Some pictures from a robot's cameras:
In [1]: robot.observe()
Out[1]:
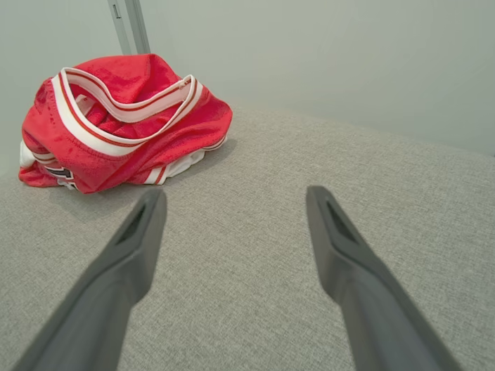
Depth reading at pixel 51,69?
roughly 80.9 centimetres

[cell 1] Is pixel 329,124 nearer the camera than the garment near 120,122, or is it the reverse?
the garment near 120,122

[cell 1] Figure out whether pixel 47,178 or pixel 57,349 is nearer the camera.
pixel 57,349

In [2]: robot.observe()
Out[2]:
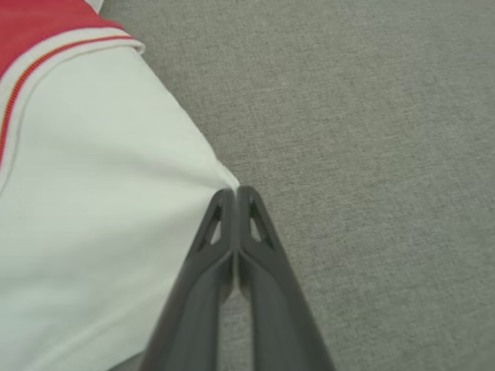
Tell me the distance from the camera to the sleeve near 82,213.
roughly 13.5 centimetres

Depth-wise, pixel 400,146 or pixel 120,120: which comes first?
pixel 120,120

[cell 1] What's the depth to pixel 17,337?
roughly 23.1 centimetres

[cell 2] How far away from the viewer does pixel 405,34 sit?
roughly 22.3 centimetres

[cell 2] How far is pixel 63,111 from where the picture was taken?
roughly 14.2 centimetres

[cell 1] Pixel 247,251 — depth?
roughly 26.5 centimetres

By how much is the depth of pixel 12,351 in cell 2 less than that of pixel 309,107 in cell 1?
67.9 centimetres

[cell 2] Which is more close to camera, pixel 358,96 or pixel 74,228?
pixel 74,228

